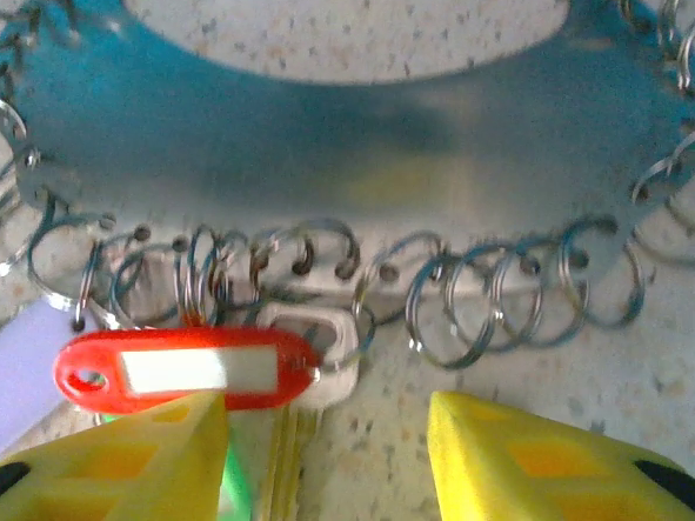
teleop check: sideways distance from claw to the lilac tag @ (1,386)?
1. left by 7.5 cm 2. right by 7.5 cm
1. left by 7.5 cm
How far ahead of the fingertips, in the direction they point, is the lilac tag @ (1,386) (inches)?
0.4 in
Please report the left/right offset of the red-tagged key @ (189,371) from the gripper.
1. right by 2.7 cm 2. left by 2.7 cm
2. left by 2.7 cm
